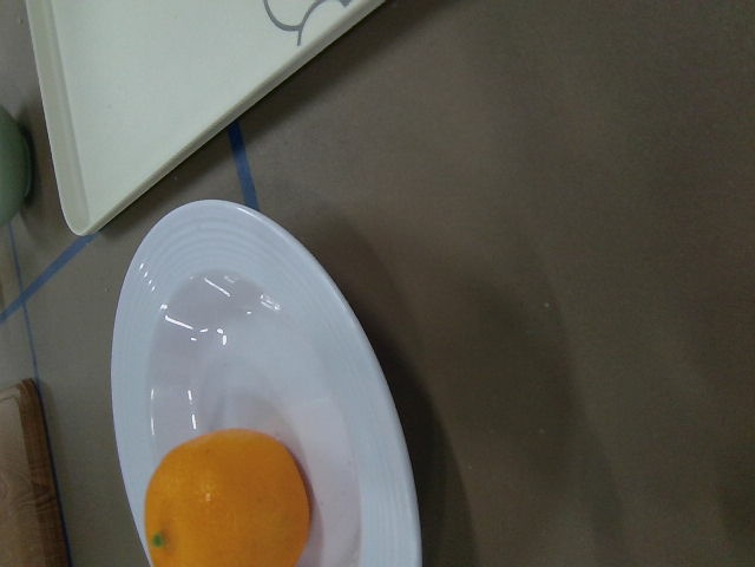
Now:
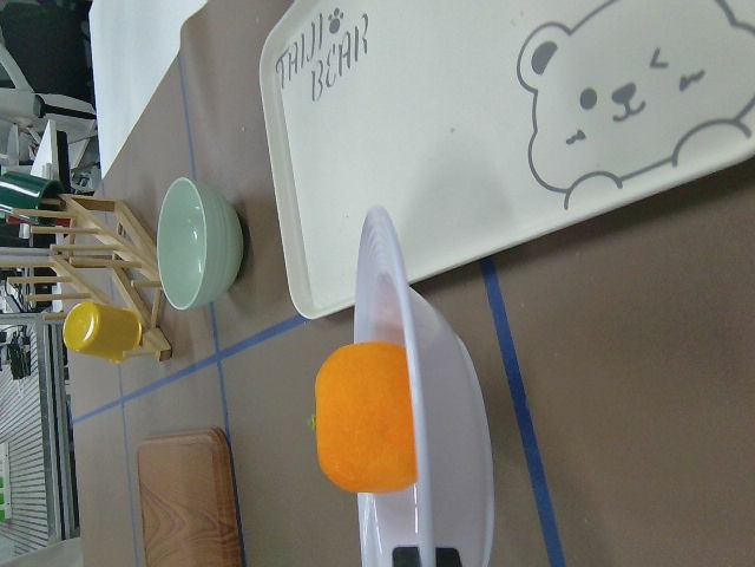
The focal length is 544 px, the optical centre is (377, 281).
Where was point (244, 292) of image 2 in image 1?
[36, 217]
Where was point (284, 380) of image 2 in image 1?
[77, 314]
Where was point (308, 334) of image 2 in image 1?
[92, 257]
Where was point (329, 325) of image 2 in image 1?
[108, 242]
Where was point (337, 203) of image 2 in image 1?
[102, 91]
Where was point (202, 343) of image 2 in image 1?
[9, 285]
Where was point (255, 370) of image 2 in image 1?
[53, 307]
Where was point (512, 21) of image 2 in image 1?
out of view
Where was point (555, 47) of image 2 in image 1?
out of view
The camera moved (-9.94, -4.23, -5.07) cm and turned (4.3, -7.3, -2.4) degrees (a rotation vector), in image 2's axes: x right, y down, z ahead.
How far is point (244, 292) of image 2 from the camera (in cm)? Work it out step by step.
Same point in image 1: (36, 217)
Lens distortion: small
Corrected for the turn = (36, 217) rotated by (-4.3, 7.3, 2.4) degrees = (130, 249)
Disparity in x = 130 − 244 = -114 px
Pixels from centre = 130 − 377 = -247 px
Depth = (focal length × move right − pixels from centre × move ahead) / disparity = (544 × (-9.94) − (-247) × (-5.07)) / (-114) = (-5407.36 − 1252.29) / (-114) = -6659.65 / (-114) = 58.4 cm
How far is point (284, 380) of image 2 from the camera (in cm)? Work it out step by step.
Same point in image 1: (77, 314)
Lens distortion: small
Corrected for the turn = (77, 314) rotated by (-4.3, 7.3, 2.4) degrees = (158, 342)
Disparity in x = 158 − 284 = -126 px
Pixels from centre = 158 − 377 = -219 px
Depth = (focal length × move right − pixels from centre × move ahead) / disparity = (544 × (-9.94) − (-219) × (-5.07)) / (-126) = (-5407.36 − 1110.33) / (-126) = -6517.69 / (-126) = 51.7 cm
